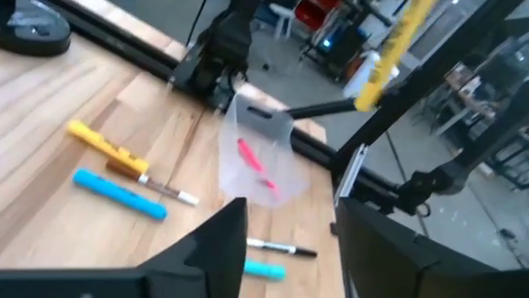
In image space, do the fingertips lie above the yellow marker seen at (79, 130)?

No.

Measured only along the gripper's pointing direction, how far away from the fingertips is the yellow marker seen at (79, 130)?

The gripper's remaining advance to be level with the yellow marker seen at (79, 130) is 0.295 m.

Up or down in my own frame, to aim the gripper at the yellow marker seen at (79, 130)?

To aim directly at the yellow marker seen at (79, 130), the end effector must shift, in its own frame, down.

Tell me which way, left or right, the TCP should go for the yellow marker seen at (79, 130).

The side of the gripper that the yellow marker seen at (79, 130) is on is the left.

